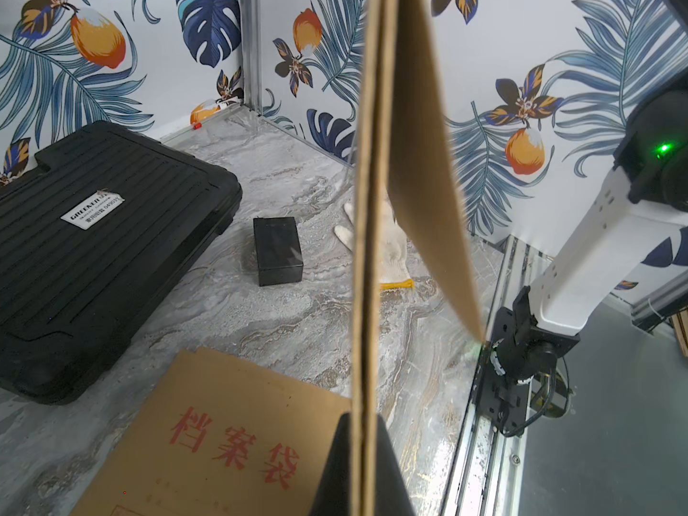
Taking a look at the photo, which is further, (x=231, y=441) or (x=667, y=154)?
(x=231, y=441)

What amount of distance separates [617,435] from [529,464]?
175 mm

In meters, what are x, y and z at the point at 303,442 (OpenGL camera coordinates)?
(-0.049, -0.213, -0.405)

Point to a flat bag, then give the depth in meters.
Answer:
(210,452), 0.383 meters

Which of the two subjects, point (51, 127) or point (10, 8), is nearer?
point (10, 8)

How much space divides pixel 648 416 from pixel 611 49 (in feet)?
1.800

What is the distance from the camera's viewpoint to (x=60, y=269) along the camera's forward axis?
1.314 ft

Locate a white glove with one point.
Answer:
[391, 250]

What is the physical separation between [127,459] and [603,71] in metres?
0.793

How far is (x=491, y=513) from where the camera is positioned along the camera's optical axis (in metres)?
0.392

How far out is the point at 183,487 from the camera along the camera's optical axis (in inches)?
14.23

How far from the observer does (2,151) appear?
0.495 meters

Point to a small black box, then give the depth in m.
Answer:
(277,250), 0.519 m

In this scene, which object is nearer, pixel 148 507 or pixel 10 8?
pixel 148 507

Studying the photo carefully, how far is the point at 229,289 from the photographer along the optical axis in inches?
20.13

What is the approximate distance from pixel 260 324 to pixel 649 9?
677mm

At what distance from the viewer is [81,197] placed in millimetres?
467

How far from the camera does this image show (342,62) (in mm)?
689

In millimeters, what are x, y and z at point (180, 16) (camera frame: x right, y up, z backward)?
(-304, 425, -616)

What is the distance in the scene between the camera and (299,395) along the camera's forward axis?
0.436 metres
